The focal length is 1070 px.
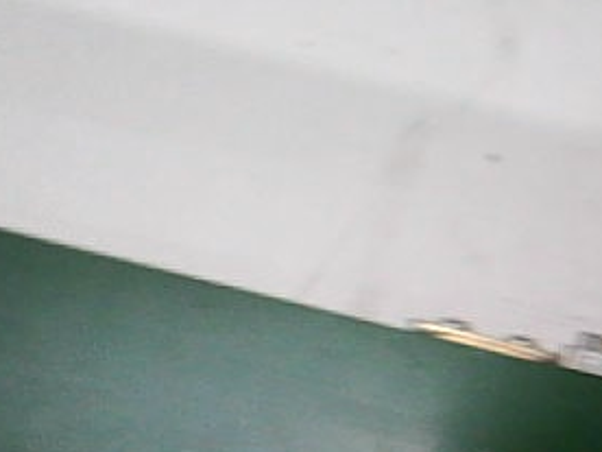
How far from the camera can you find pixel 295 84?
0.32m

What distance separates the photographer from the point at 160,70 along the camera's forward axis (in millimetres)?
326

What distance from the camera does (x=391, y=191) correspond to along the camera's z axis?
0.998 feet

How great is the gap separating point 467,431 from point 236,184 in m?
0.12

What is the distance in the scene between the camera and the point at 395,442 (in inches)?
8.63

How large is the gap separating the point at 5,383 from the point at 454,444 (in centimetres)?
9.8

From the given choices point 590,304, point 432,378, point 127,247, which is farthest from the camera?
point 127,247

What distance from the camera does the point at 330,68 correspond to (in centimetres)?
31.6

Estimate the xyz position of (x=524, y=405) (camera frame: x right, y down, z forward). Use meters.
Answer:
(0.046, 0.037, 0.215)

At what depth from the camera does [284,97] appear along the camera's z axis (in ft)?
1.04

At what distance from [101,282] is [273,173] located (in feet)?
0.28

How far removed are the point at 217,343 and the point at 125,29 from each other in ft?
0.44

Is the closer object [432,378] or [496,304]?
[432,378]

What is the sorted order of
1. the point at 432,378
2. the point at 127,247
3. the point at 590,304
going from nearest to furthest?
the point at 432,378 → the point at 590,304 → the point at 127,247

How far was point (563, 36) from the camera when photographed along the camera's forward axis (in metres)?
0.30

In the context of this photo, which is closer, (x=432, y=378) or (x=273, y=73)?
(x=432, y=378)

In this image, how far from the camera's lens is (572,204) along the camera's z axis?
0.29 meters

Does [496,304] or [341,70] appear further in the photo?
[341,70]

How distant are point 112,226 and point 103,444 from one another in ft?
0.32

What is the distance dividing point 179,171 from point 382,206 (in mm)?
60

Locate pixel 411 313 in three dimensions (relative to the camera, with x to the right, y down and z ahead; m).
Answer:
(0.030, 0.024, 0.295)

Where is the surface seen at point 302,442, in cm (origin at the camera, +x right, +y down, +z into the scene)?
(0.0, 4.5, 22.3)

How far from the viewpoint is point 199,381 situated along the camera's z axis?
230mm
